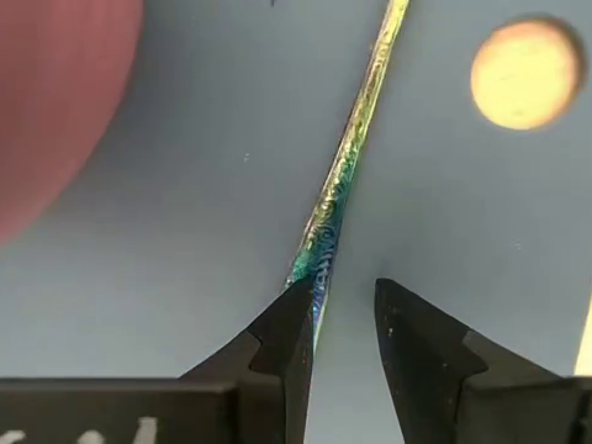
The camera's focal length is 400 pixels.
From where the picture was taken, pixel <149, 110> is about 4.5 in away.
The distance from the camera to the spoon located at <344, 173> is 4.2 in.
The image puts pixel <213, 253> at a depth of 4.7 in.
Of pixel <366, 148> and pixel <137, 410>, the one in front from the camera's view is pixel <137, 410>.
The image puts pixel <546, 347> at a depth of 4.1 in.
Of pixel <312, 24> and pixel <469, 407>, the one with the larger depth is pixel <312, 24>.
Taking depth into account, the spoon located at <344, 173> and pixel <546, 347> are 2.8 in apart.
